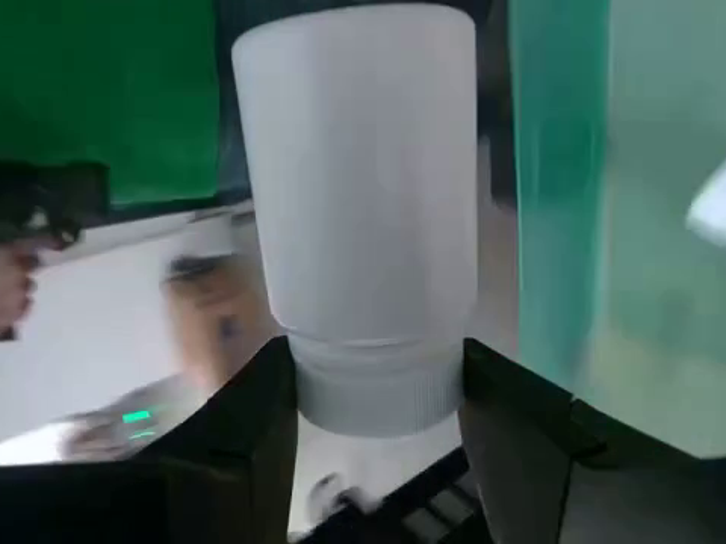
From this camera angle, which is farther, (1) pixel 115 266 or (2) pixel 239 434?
(1) pixel 115 266

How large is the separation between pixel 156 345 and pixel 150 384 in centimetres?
27.3

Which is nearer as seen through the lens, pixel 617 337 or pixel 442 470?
pixel 617 337

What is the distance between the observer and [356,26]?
0.221ft

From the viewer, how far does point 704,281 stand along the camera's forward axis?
23.1cm

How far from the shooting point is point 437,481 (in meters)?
0.59

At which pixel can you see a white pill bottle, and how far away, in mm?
(359, 198), 74 mm

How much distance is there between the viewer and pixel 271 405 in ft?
0.24

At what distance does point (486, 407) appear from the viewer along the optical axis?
8.4cm

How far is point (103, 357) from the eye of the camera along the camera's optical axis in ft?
9.32

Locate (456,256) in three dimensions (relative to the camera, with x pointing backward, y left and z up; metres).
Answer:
(-0.084, -0.016, 0.003)

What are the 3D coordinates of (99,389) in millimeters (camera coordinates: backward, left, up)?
(-2880, 1610, -714)

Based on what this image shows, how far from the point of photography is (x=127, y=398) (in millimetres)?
3058

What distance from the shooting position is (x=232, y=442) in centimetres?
6.1

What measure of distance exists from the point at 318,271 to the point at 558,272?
19.9 cm

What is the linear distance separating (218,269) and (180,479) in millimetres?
3040

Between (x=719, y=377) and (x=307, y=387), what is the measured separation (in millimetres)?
232

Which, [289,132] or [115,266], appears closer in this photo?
[289,132]
